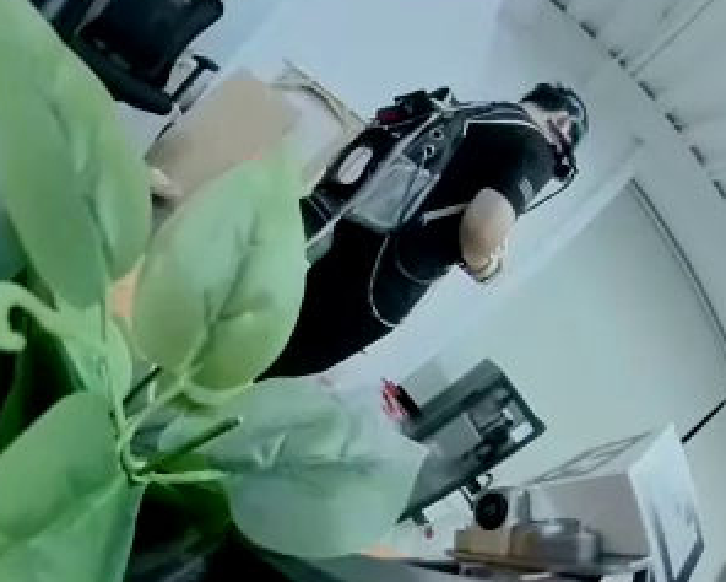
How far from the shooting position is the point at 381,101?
2432mm

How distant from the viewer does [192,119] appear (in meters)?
2.260

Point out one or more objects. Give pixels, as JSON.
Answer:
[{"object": "leaves", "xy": [55, 467]}]

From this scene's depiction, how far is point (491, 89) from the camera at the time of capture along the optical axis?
2412mm

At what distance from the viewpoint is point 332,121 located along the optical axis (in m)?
2.387

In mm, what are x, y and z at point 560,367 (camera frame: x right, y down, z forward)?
(1403, 482, 2633)

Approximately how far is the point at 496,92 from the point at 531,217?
81.1 centimetres

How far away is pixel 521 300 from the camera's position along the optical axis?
261.9 centimetres

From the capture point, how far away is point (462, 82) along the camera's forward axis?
2.423 m

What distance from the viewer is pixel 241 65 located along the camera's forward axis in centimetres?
245.2

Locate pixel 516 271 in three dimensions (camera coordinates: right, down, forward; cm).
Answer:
(96.7, -13.4, 245.6)

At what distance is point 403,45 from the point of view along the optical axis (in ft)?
7.988
